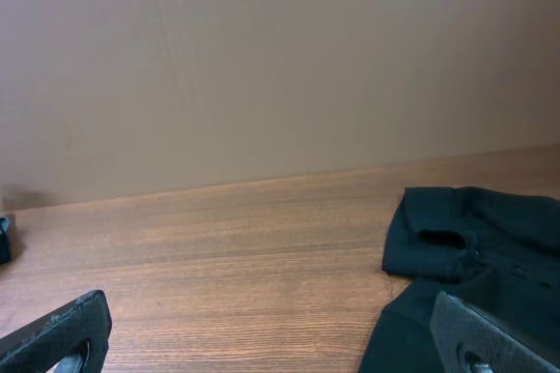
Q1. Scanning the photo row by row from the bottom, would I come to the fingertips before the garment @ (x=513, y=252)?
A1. yes

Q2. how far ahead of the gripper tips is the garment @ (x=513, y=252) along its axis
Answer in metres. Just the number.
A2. 0.222

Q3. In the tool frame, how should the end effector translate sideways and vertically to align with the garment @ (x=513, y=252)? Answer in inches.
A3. 9.7 to the right, then 5.5 down

